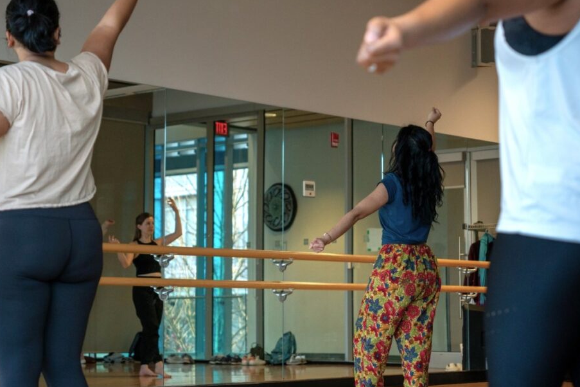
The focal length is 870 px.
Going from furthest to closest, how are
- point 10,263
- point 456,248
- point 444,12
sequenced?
point 456,248 → point 10,263 → point 444,12

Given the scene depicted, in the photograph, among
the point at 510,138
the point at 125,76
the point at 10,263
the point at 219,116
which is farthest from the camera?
the point at 219,116

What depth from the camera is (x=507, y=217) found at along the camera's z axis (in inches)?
52.4

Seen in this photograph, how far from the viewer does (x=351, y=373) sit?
7.70 m

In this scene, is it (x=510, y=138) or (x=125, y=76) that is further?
(x=125, y=76)

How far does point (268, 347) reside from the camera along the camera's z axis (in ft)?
25.6

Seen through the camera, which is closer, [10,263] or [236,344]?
[10,263]

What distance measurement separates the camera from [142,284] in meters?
5.42

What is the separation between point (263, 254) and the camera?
583 centimetres

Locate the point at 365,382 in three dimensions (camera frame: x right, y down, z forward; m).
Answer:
(0.33, 0.82, 3.78)

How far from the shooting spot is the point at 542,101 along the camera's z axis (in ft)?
4.18

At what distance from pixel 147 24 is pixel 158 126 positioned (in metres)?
0.80

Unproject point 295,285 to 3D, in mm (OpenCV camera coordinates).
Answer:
(41, 656, 6202)

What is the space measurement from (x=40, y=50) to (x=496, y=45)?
139 cm

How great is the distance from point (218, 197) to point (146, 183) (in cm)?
128

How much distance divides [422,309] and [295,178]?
411cm

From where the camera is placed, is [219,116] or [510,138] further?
[219,116]

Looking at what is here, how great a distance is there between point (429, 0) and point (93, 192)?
1.39m

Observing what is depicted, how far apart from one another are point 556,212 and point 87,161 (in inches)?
55.3

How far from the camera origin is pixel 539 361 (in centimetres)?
130

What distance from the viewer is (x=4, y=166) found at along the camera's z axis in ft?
7.20

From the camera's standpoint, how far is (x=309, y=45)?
7.36m

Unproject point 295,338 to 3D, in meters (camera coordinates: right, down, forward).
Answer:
(0.06, 1.39, 8.34)
